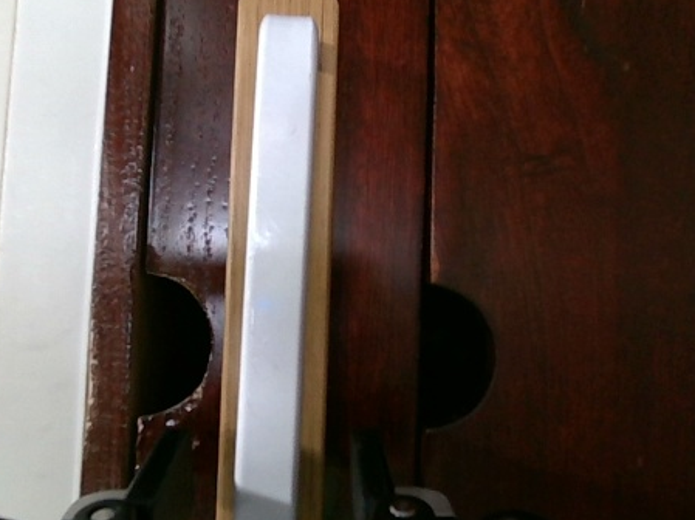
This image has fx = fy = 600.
camera-to-tan strip at (x=324, y=164) distance (centimeters) ... 16.0
camera-to-point at (x=0, y=423) distance (centimeters) ... 16.7
camera-to-white bar handle at (x=276, y=305) distance (centimeters) ... 13.8
camera-to-point at (x=607, y=37) distance (centimeters) ... 18.1
camera-to-point at (x=73, y=333) distance (centimeters) ... 16.9
camera-to-point at (x=352, y=341) distance (centimeters) ... 17.2
depth reading for the point at (x=474, y=242) (centimeters) ... 17.6
